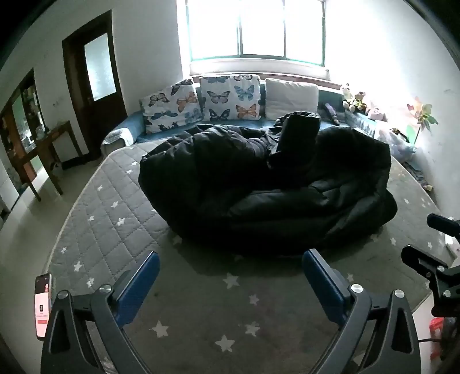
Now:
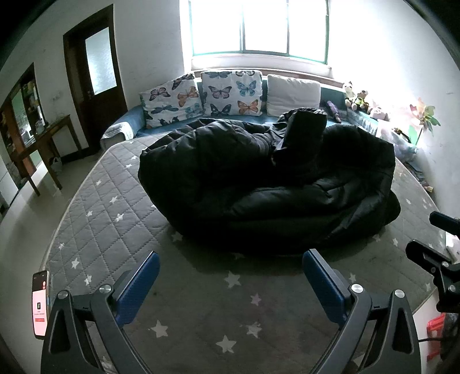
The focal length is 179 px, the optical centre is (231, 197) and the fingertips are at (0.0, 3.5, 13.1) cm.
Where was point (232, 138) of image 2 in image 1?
[229, 144]
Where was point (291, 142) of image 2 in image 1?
[286, 146]
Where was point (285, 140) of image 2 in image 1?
[279, 144]
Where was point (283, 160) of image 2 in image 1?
[279, 164]
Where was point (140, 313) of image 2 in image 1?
[140, 313]
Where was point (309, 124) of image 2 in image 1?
[303, 127]
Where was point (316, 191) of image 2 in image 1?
[311, 193]
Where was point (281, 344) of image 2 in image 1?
[282, 343]
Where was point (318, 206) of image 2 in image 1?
[315, 207]
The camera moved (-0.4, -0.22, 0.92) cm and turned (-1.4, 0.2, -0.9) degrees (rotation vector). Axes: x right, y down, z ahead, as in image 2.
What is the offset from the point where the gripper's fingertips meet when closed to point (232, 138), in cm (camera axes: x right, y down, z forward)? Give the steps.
Same point in image 1: (229, 144)
Lens distortion: small
With the camera's turn undone = (229, 144) rotated by (1.4, -0.2, 0.9) degrees = (229, 139)
Parallax in x = 229 - 232 = -3 px, too small to triangulate
Depth by eye ≈ 25.6 cm
Right of the camera ≈ 0.2 cm
Down from the camera ≈ -8.7 cm
From the fingertips = (right, down, depth) - fingertips = (0.2, -8.7, 25.6) - (0.0, 3.5, 13.1) = (0.2, -12.2, 12.5) cm
Would closing now pinch that exact spot? no
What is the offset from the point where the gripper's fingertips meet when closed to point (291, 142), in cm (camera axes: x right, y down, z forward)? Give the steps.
Same point in image 1: (286, 146)
Lens distortion: small
With the camera's turn undone = (286, 146) rotated by (1.4, -0.2, 0.9) degrees = (287, 142)
Parallax in x = 287 - 291 = -4 px, too small to triangulate
Depth by eye ≈ 26.5 cm
Right of the camera ≈ 9.7 cm
Down from the camera ≈ -8.8 cm
From the fingertips = (right, down, depth) - fingertips = (9.7, -8.8, 26.5) - (0.0, 3.5, 13.1) = (9.7, -12.3, 13.4) cm
Would closing now pinch that exact spot? no
